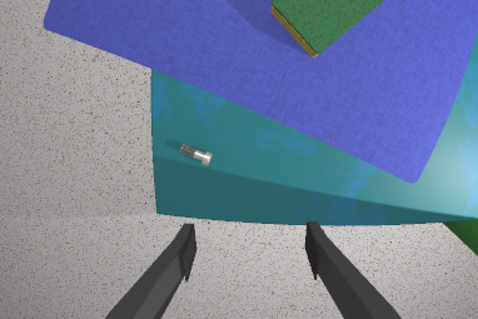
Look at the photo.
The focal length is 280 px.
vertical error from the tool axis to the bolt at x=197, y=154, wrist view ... 8 mm up
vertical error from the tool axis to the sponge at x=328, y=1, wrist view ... 169 mm up
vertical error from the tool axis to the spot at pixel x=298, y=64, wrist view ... 107 mm up
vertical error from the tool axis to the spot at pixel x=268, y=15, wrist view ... 161 mm up
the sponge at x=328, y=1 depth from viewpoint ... 234 mm
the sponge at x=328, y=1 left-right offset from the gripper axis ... 76 mm right
